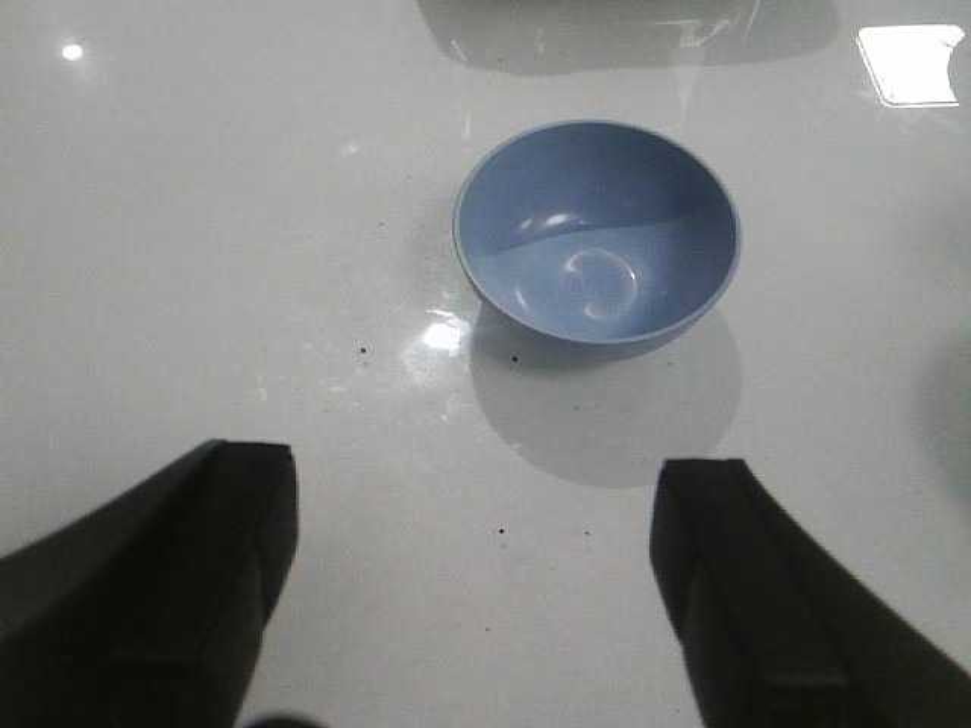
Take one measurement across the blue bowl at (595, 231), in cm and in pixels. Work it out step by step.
Real size ≈ 13.2 cm
Opposite edges: (454, 230), (737, 235)
Size in the image = sqrt((737 - 454)^2 + (235 - 230)^2) = 283 px
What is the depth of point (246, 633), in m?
0.088
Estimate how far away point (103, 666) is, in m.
0.072
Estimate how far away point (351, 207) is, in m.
0.434
